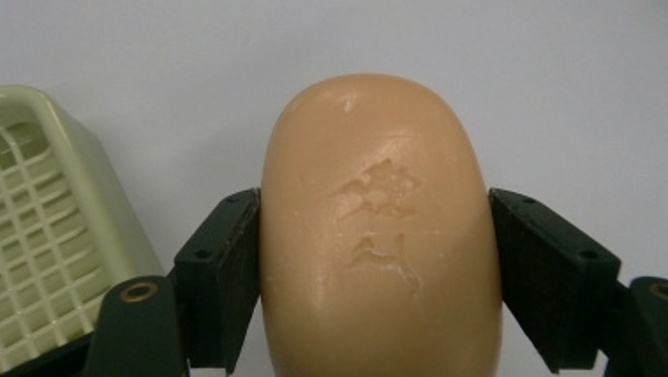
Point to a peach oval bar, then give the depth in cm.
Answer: (381, 247), 8 cm
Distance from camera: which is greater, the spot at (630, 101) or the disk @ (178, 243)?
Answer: not found
